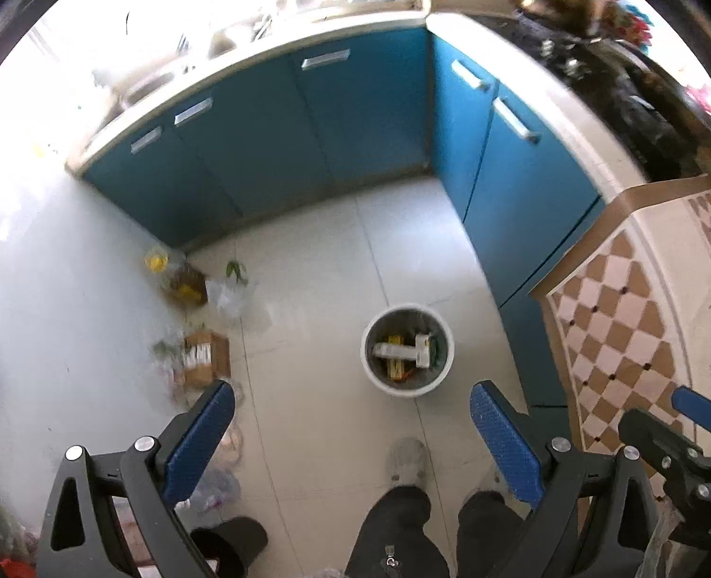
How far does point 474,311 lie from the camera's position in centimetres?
95.3

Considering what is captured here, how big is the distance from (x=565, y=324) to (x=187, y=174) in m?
1.169

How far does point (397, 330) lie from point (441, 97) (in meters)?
0.752

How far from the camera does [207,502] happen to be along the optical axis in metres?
0.645

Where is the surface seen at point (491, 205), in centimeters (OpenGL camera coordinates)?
(37.7, 23.2, -70.2)

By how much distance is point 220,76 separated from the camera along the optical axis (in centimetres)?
55.2

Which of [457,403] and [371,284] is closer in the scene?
[457,403]

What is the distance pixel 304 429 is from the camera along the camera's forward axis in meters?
0.897

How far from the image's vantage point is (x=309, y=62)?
0.596 metres

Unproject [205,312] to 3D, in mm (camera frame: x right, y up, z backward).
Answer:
(-649, -97, -1114)

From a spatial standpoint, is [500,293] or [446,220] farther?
[446,220]

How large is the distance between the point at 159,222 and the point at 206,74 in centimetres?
67.9

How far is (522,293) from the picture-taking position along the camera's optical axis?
2.188 feet

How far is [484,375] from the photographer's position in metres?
0.872

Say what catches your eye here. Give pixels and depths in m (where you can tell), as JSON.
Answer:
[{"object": "cardboard box", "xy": [207, 358], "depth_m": 0.899}, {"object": "yellow-capped bottle", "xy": [178, 275], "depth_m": 0.961}, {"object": "white round trash bin", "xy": [408, 349], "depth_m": 0.811}, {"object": "black shoe", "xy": [231, 546]}]

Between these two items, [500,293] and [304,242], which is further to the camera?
[304,242]

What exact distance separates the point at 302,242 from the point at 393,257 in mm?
380

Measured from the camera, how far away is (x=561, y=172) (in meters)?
0.377
